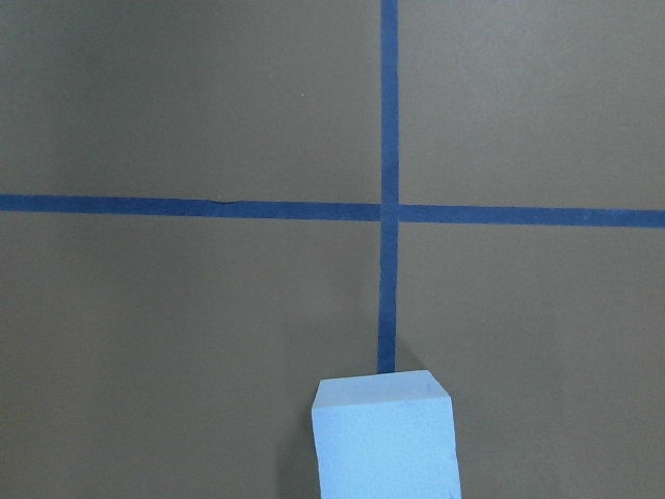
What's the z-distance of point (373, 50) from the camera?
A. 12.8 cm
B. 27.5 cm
B.
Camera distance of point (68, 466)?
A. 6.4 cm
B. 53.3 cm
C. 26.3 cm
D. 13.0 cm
C.
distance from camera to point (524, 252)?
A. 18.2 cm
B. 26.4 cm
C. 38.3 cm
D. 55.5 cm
B.
